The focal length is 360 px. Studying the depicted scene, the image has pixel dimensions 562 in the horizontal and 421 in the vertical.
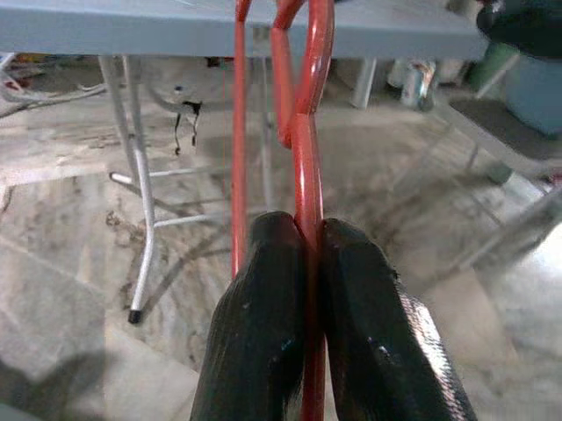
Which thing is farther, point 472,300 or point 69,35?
point 472,300

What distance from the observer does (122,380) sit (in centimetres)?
80.1

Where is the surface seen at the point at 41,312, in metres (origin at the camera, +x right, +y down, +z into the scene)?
(-0.601, 0.258, 0.884)

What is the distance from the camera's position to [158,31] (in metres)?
0.375

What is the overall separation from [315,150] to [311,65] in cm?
2.5

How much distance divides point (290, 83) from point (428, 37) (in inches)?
19.10

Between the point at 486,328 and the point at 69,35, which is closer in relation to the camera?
the point at 69,35

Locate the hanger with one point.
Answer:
(303, 158)

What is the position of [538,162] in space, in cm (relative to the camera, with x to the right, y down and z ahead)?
(64.4, -11.7, 90.1)

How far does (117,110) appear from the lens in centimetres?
78.1

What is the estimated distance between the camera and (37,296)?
0.912 m

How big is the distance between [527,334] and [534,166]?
47.4 centimetres

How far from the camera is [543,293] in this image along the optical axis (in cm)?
111.9

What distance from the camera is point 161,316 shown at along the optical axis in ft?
2.992

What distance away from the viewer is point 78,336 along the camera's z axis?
2.806 feet

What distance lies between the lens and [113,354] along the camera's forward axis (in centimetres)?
83.4

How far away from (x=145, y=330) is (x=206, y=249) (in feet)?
0.948

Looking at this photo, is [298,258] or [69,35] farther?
[69,35]
